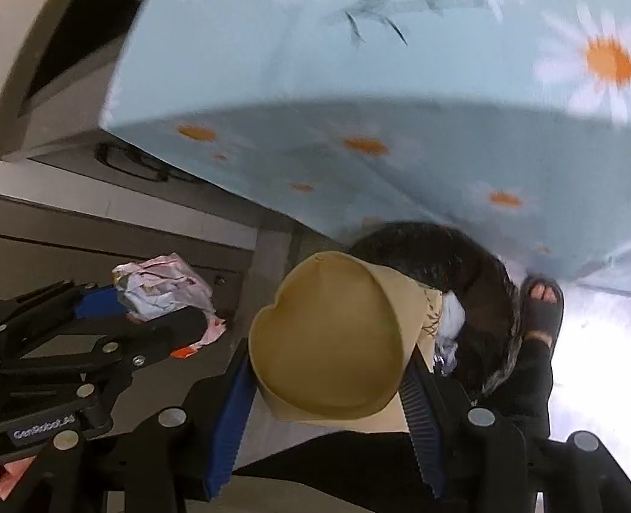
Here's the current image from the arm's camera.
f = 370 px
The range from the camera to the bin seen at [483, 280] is 45 centimeters.
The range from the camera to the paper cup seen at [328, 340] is 10 centimeters.
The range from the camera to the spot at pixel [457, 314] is 49 centimeters.
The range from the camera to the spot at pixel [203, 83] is 17 centimeters.
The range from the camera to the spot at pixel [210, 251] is 104 centimeters.
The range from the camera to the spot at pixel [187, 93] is 18 centimeters.
